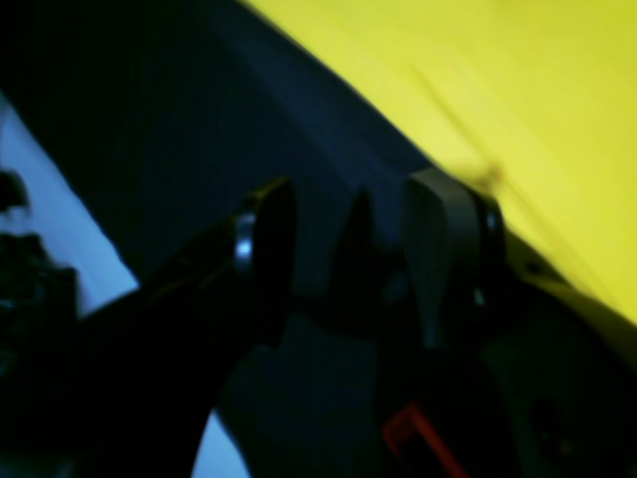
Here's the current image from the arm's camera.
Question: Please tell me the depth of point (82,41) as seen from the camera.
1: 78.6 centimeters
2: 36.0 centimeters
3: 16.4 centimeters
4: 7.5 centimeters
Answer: 2

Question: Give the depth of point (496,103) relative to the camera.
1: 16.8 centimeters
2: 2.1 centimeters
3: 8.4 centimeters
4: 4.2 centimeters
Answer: 1

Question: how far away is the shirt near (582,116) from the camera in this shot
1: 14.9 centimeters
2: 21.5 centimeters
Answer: 1

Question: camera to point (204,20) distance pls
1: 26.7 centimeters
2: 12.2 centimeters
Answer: 1

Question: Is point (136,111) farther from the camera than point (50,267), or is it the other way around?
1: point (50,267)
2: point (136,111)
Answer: 1

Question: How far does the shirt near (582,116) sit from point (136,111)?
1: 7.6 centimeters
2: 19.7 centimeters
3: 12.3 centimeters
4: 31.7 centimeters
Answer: 4

